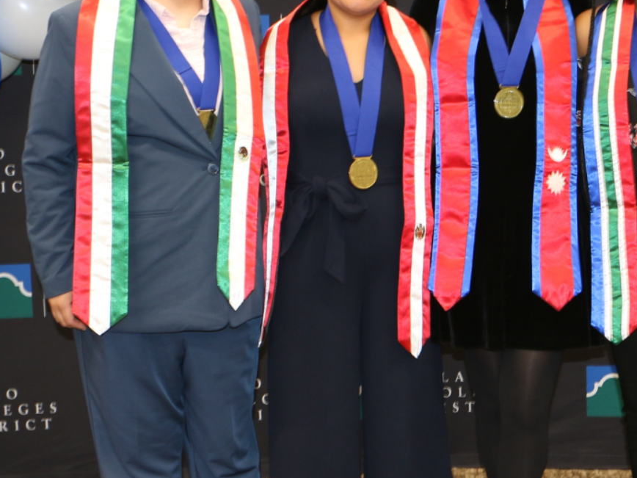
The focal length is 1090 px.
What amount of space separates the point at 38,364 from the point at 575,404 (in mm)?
1901

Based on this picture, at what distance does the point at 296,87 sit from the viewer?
2532 mm

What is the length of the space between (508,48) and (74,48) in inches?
39.0

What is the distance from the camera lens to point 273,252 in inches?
101

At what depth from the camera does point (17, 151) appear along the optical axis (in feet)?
12.6

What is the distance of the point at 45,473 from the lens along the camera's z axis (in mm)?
4006

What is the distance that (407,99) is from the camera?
8.17ft

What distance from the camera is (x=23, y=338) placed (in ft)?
13.1

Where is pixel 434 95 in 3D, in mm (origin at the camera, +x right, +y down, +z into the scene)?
(276, -339, 2544)

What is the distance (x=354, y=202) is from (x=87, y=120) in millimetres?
621

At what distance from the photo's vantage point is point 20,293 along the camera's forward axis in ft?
12.9

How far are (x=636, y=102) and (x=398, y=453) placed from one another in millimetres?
1000

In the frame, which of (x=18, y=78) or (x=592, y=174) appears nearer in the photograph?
(x=592, y=174)

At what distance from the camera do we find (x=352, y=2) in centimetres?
248

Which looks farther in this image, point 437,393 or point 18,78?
point 18,78

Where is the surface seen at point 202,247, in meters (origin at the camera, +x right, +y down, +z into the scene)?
(-0.26, 0.02, 2.56)

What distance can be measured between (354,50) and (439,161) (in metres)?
0.33

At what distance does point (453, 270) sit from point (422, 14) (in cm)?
66

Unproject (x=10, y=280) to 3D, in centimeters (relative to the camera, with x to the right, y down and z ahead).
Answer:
(-106, 14, 394)

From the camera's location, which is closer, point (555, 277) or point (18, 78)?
point (555, 277)

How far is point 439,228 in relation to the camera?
8.37 ft
